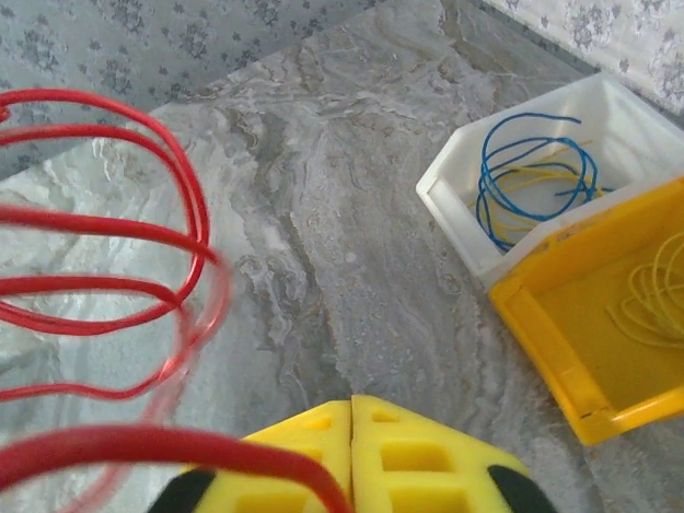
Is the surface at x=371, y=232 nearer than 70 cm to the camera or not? Yes.
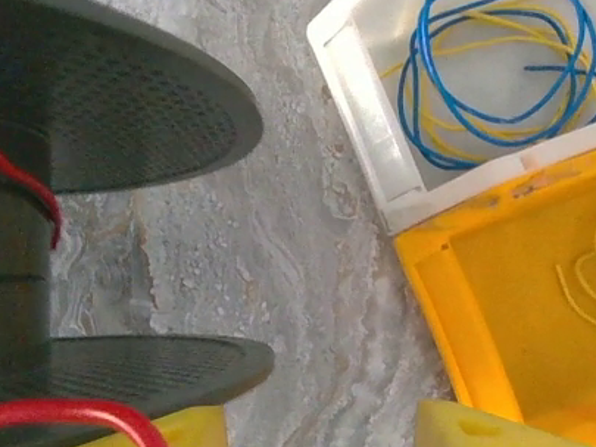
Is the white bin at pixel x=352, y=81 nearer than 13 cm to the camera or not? No.
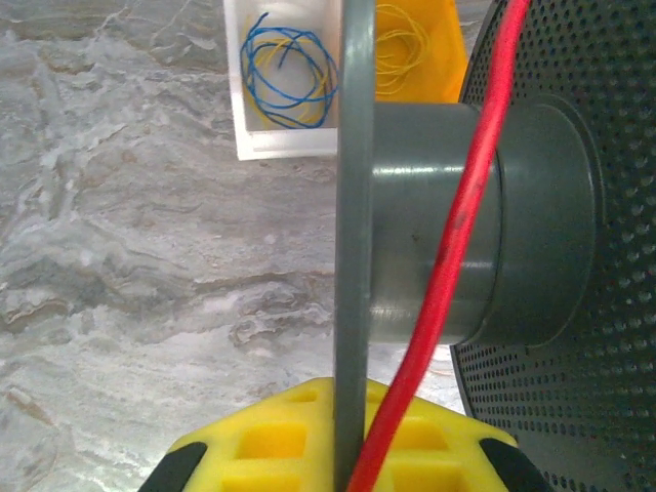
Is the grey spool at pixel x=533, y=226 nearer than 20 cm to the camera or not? Yes.
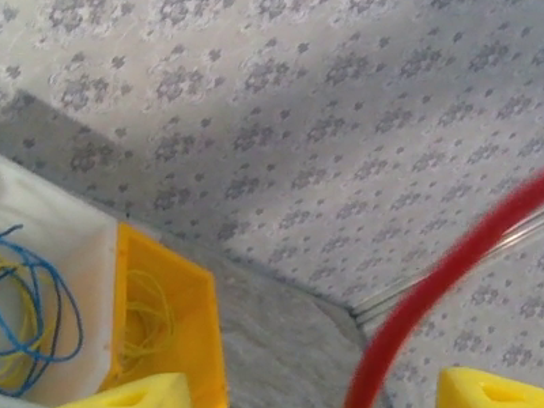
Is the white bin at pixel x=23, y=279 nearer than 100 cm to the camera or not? Yes.
